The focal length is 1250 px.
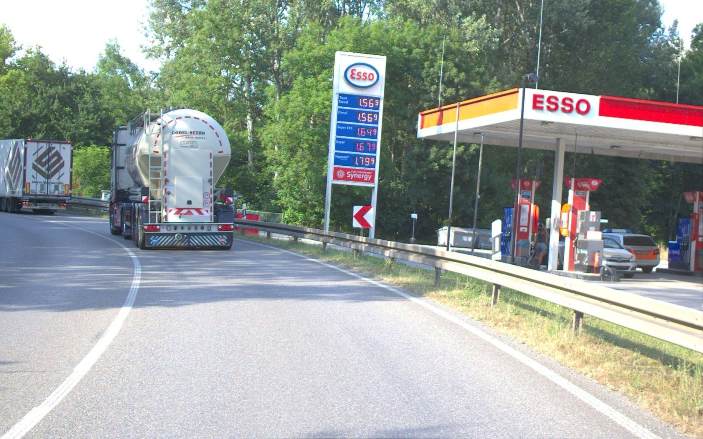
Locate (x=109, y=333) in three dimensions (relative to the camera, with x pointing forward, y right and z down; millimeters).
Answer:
(14006, -2675, 1315)

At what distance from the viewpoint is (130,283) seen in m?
21.3

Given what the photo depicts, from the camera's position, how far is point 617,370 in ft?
36.4

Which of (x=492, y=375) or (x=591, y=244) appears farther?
(x=591, y=244)

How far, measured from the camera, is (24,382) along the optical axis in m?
10.2

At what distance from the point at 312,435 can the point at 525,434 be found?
1385mm

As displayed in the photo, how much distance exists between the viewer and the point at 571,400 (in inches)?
380

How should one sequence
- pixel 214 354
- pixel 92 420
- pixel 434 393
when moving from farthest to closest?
pixel 214 354, pixel 434 393, pixel 92 420

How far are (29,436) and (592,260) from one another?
110 ft

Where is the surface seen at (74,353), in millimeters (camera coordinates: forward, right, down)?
(12091, -2649, 1330)

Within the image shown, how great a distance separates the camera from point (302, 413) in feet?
29.1

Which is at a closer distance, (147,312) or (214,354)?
(214,354)

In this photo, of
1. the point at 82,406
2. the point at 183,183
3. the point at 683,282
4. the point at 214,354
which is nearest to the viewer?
the point at 82,406

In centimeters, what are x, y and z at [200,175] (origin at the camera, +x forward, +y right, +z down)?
(3316, -392, -104)

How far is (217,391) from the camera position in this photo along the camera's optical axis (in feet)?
32.6

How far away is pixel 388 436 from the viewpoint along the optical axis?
807 centimetres

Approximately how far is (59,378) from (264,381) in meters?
1.71

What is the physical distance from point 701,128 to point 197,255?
56.3ft

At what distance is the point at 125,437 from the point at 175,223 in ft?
82.4

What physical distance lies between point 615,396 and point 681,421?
50.0 inches

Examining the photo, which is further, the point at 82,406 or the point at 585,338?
the point at 585,338

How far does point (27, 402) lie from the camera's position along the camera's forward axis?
9290 mm

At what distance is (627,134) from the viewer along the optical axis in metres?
42.2
